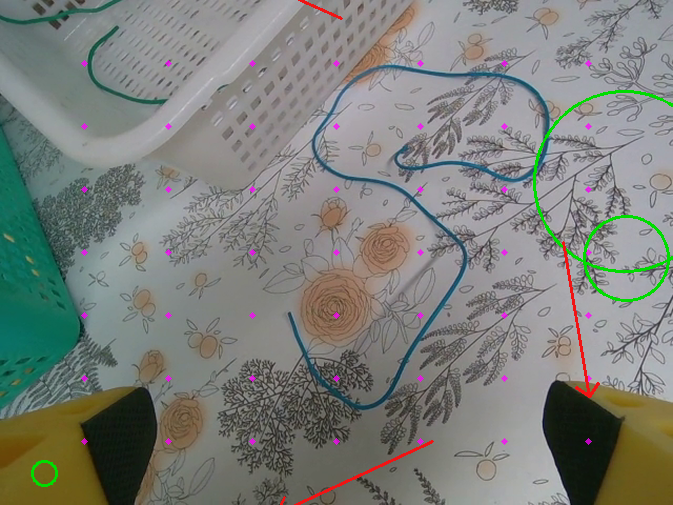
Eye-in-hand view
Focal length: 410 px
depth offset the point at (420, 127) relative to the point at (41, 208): -0.069 meters
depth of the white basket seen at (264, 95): 0.206 meters
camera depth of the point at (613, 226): 0.196 meters
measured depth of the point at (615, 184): 0.203 meters
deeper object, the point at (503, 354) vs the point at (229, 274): The point at (229, 274)
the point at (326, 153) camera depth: 0.259 meters
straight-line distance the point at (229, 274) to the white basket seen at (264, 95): 0.105 meters
